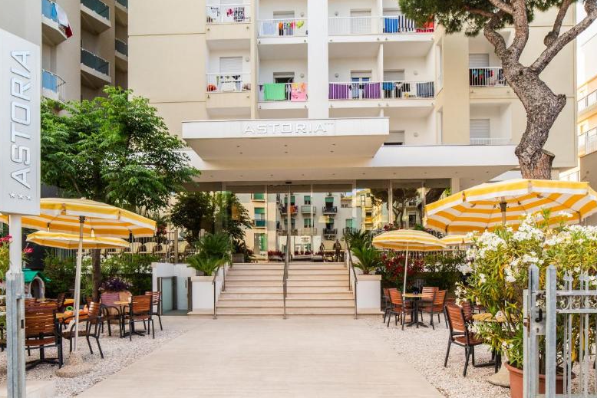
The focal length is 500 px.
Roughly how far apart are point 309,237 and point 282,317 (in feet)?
21.5

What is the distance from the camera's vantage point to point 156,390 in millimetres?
5896

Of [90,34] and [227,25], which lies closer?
[227,25]

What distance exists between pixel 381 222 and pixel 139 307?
1153 centimetres

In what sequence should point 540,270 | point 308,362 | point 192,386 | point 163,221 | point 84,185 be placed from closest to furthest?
point 540,270, point 192,386, point 308,362, point 84,185, point 163,221

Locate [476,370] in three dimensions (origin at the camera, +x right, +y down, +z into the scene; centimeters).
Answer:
(245, 237, 696)

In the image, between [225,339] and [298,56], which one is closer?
[225,339]

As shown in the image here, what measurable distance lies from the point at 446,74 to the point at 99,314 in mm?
15595

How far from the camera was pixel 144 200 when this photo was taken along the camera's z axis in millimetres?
12350

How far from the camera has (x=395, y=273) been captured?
49.1 feet

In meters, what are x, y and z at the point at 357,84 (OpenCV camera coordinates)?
(2.42, -4.68, 20.70)

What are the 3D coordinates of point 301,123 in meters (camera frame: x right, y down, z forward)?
(0.09, -2.10, 14.09)

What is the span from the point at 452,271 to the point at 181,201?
1002 cm

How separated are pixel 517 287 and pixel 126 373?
202 inches

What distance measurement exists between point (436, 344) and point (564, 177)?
21.9m

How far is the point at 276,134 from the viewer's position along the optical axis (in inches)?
553

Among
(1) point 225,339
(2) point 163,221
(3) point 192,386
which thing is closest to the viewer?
(3) point 192,386

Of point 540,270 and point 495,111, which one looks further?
point 495,111

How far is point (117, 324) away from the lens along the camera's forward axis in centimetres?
1128

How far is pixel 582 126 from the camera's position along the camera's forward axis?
1419 inches

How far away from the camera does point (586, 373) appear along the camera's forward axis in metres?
4.13

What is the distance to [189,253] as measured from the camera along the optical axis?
17.7 m

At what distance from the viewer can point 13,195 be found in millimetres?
4920
